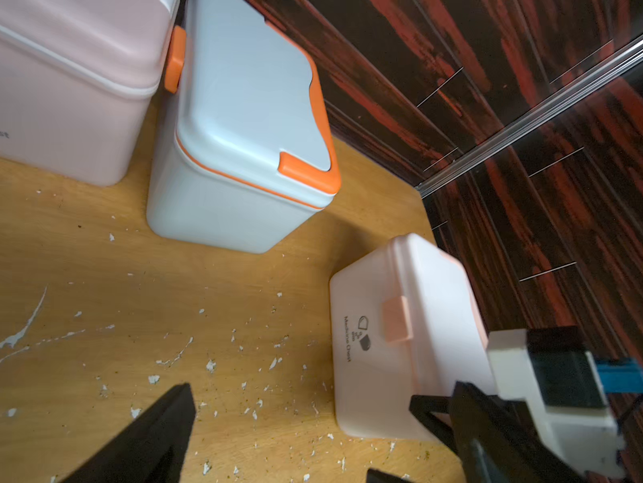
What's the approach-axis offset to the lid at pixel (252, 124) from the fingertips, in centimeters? 17.6 cm
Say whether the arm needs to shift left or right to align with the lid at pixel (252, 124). Left
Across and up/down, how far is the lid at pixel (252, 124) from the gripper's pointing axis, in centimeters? Left 5.2 cm and up 7.0 cm
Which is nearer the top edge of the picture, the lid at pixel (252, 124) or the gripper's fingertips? The lid at pixel (252, 124)
